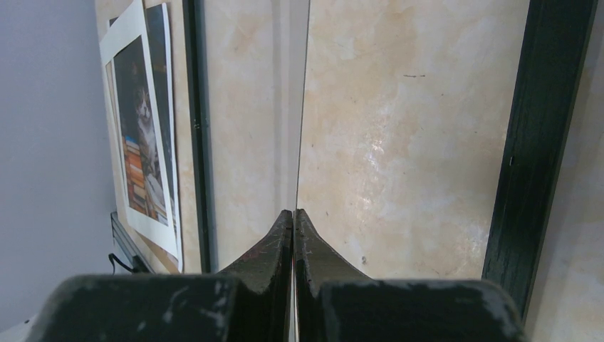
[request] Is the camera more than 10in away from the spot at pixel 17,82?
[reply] yes
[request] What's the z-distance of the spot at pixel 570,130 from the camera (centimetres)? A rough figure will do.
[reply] 13cm
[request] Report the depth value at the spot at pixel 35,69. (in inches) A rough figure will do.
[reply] 25in
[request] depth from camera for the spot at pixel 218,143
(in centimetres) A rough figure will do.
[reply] 35cm
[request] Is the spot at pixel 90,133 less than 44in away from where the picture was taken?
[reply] yes
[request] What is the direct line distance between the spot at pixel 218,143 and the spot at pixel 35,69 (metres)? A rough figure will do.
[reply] 0.59m
